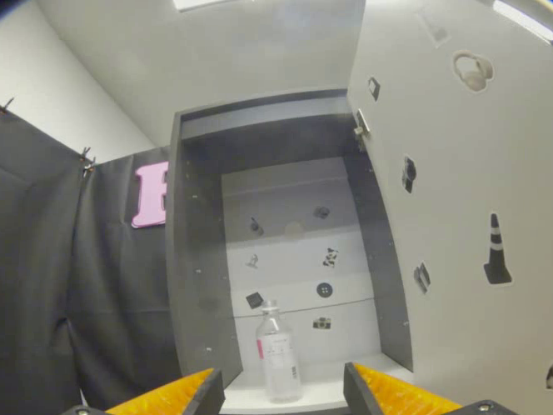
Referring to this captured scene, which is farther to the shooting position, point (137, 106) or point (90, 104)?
point (137, 106)

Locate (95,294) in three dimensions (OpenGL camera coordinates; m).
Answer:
(-0.763, -0.383, -0.865)

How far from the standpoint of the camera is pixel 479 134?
172 mm

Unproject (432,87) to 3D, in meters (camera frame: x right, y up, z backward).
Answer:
(0.163, 0.153, -0.222)

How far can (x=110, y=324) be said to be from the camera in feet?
2.663

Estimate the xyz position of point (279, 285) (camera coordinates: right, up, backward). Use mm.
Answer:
(7, -233, -674)

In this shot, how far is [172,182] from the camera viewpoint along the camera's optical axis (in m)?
0.470

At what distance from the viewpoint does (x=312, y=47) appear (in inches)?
74.26

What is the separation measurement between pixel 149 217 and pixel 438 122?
1083 mm

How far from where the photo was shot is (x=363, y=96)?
427mm

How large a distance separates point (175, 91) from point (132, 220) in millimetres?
1746

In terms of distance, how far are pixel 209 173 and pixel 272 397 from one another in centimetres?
62.7

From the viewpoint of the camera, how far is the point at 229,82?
217.7cm

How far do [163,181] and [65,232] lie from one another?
1.835 feet

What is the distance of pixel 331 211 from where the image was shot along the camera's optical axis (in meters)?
0.756

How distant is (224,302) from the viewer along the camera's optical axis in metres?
0.602

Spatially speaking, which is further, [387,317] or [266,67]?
[266,67]

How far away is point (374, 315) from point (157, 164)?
1.139 metres

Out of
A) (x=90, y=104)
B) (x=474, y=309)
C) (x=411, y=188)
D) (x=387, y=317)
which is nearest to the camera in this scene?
(x=474, y=309)

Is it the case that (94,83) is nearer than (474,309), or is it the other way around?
(474,309)

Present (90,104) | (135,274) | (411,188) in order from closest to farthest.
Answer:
(411,188) → (135,274) → (90,104)

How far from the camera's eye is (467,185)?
0.662 ft

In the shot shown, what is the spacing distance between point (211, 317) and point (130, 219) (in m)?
0.767
